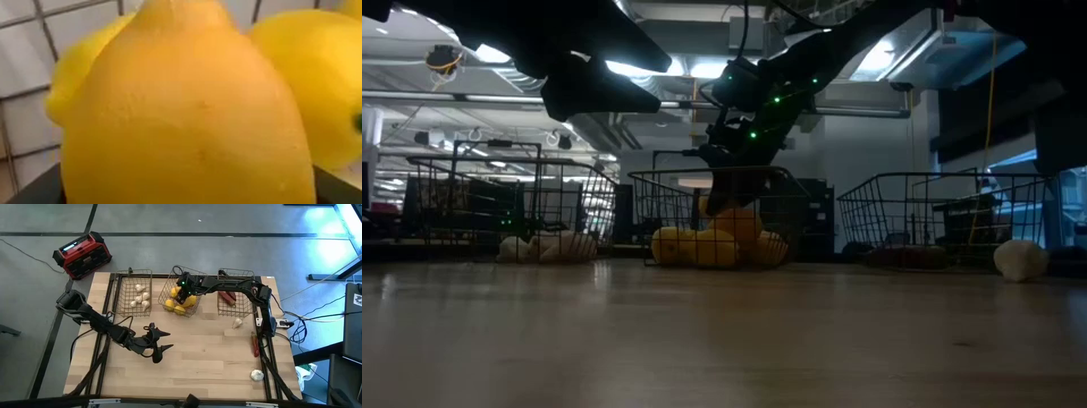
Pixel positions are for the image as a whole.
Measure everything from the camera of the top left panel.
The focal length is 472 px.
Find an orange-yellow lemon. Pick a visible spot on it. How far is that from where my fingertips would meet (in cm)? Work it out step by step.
Where the fingertips would meet: pixel (183, 192), depth ≈ 10.9 cm
Orange-yellow lemon: pixel (186, 168), depth ≈ 7.7 cm
Forward = object depth - fingertip depth = 7.7 - 10.9 = -3.2 cm
Right of the fingertips ≈ -0.3 cm
Down from the fingertips ≈ -0.9 cm
Distance = √(forward² + right² + down²) = √((-3.2)² + (-0.3)² + (-0.9)²) = 3.3 cm
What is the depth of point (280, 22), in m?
0.143
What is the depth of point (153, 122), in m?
0.078
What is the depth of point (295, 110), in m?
0.084
